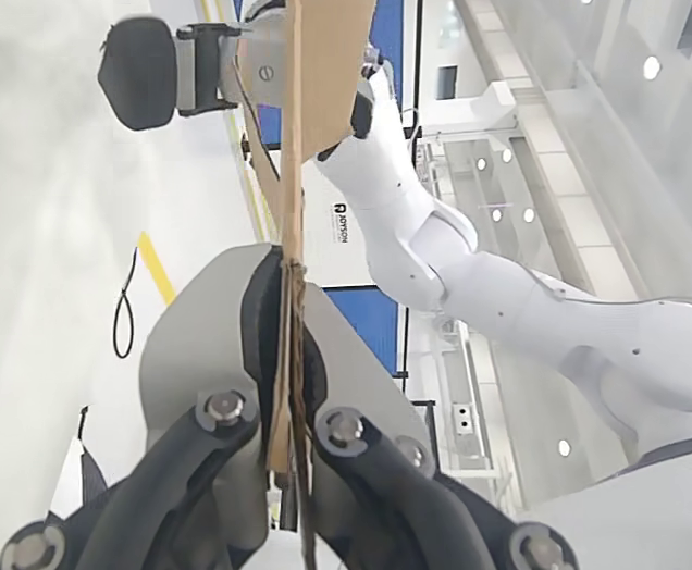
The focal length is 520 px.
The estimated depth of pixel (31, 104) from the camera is 30.3 cm.
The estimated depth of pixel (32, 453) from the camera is 29.8 cm.
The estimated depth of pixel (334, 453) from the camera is 8.6 cm.
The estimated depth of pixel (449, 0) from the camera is 665.9 cm.
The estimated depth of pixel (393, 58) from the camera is 302.7 cm.
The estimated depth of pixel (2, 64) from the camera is 27.6 cm.
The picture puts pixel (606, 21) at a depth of 540.5 cm.
